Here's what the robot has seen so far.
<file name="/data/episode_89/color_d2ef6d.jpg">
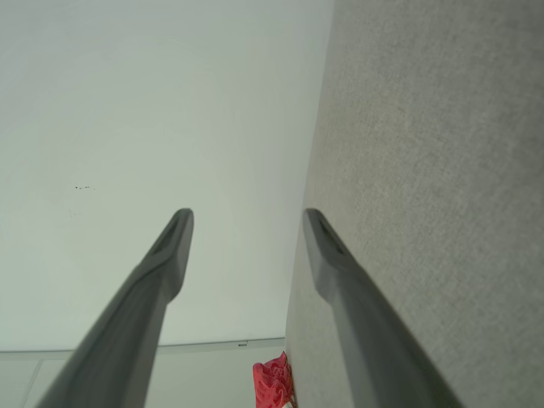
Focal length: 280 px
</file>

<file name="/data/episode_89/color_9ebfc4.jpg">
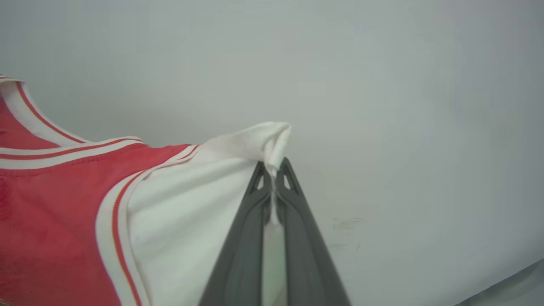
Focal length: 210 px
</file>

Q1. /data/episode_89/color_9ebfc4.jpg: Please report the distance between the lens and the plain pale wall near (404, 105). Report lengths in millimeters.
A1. approx. 377 millimetres

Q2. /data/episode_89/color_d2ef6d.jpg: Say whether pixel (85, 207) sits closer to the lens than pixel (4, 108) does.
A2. no

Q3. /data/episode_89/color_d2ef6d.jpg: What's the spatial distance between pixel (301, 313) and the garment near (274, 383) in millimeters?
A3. approx. 209 millimetres

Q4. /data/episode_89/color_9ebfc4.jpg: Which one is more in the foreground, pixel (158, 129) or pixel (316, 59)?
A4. pixel (316, 59)

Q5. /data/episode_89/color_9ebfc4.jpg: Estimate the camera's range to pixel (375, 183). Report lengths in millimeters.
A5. approx. 471 millimetres

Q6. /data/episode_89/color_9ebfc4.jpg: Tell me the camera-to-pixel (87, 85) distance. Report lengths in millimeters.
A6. approx. 417 millimetres

